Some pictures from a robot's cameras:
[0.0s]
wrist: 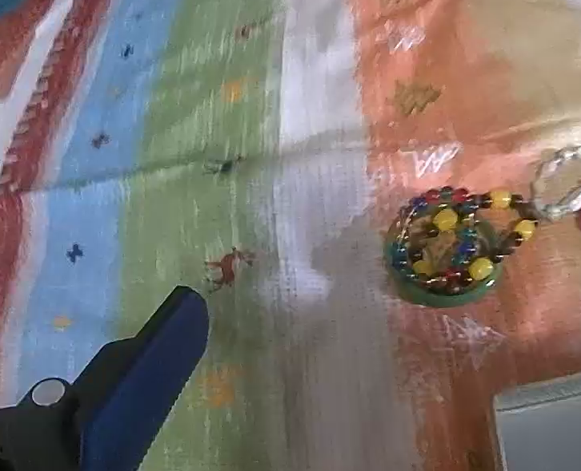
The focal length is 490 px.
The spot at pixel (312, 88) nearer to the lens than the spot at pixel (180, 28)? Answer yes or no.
yes

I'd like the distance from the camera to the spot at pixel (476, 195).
approx. 30.5 cm

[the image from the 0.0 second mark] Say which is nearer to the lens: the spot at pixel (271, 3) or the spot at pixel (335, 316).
the spot at pixel (335, 316)

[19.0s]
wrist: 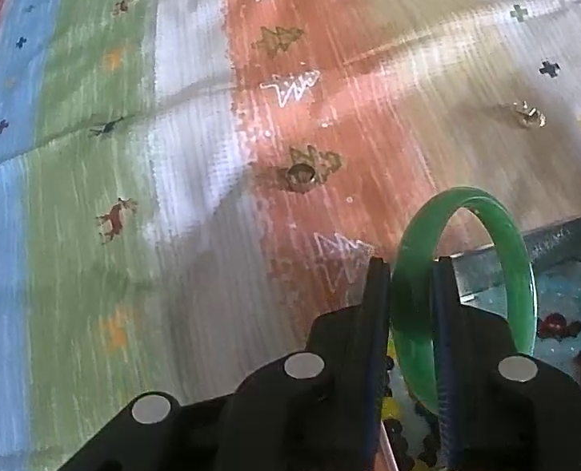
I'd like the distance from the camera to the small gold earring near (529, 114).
approx. 30.3 cm

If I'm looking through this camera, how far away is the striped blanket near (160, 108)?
approx. 36.0 cm

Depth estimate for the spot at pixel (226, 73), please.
approx. 36.9 cm

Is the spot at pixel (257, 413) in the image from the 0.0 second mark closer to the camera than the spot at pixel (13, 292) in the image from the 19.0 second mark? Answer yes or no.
yes

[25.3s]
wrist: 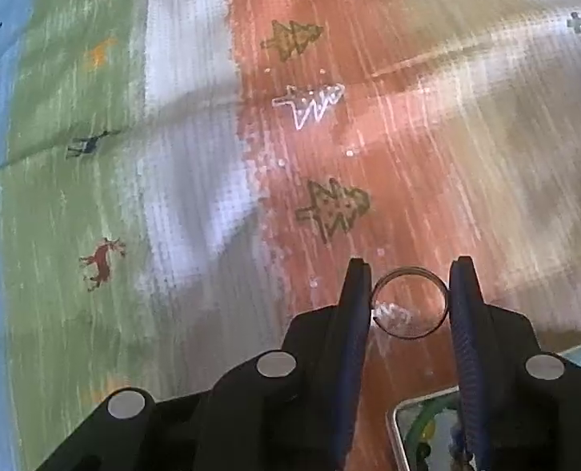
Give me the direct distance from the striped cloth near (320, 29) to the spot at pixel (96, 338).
approx. 24.3 cm

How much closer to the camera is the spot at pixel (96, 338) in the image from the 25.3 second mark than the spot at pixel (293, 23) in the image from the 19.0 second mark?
11.8 cm

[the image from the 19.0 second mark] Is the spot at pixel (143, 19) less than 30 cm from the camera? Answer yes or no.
no

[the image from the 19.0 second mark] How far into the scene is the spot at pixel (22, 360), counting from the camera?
approx. 29.6 cm

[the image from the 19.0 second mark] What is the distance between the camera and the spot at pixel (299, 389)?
approx. 7.9 cm

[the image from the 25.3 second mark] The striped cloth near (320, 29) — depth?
approx. 31.2 cm

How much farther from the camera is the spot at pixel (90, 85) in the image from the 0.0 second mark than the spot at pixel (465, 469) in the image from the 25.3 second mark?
24.8 cm

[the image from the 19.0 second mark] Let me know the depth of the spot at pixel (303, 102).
approx. 33.8 cm

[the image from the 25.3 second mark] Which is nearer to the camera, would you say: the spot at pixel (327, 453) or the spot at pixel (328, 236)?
the spot at pixel (327, 453)

